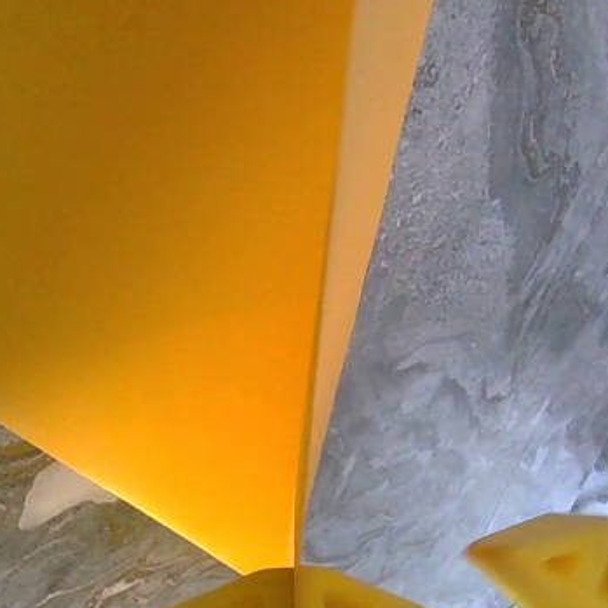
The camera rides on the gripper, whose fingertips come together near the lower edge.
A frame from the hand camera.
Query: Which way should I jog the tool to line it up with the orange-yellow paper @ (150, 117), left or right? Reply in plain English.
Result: The orange-yellow paper is positioned to the gripper's left.
